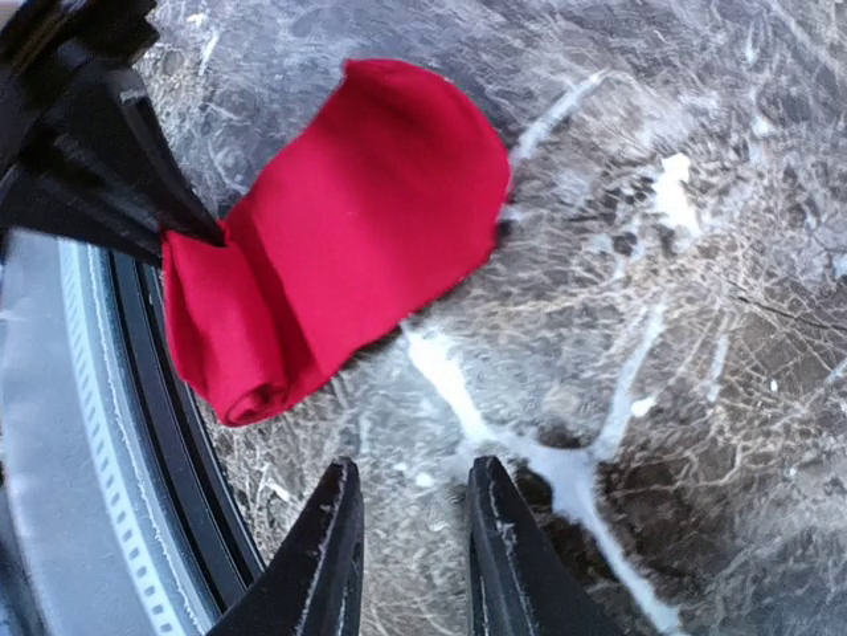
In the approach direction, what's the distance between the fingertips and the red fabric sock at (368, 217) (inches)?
Approx. 3 inches.
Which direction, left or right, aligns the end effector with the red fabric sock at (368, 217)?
Left.
